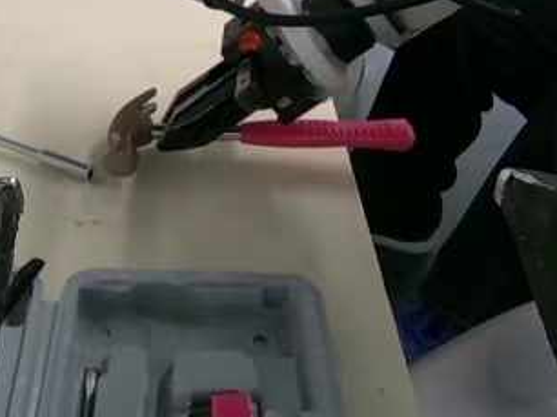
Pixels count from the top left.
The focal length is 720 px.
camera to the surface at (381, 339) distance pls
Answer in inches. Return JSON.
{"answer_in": 13.5}
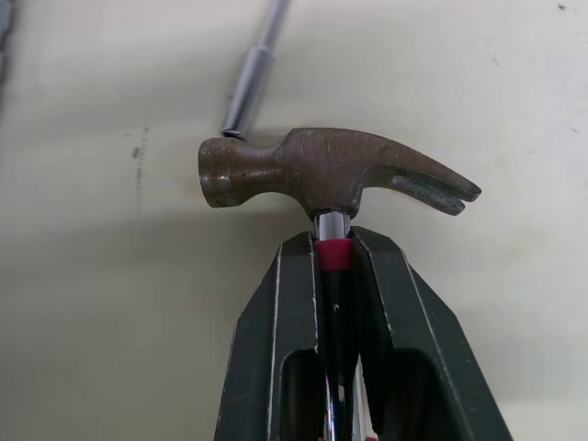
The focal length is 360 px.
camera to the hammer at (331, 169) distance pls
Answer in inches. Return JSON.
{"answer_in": 3.7}
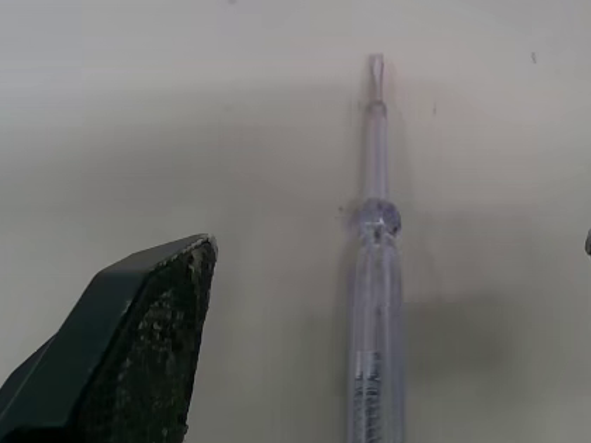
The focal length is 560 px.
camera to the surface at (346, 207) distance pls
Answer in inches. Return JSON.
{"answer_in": 5.7}
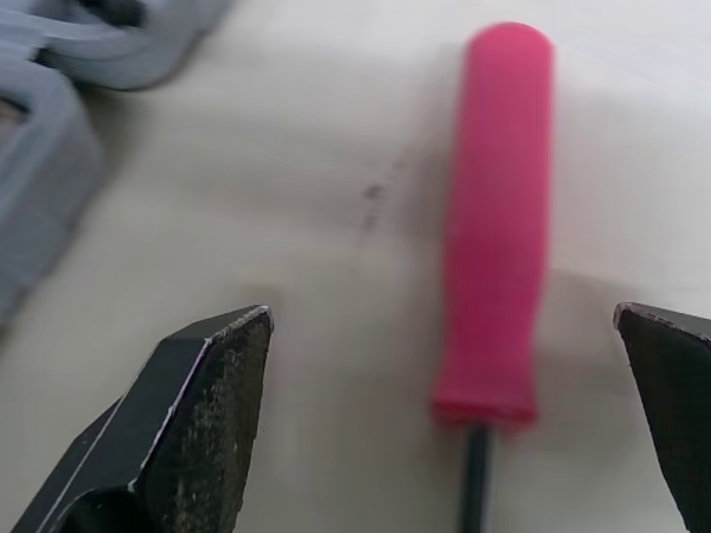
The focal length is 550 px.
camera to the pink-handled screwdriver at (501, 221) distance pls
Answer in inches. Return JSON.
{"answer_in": 3.9}
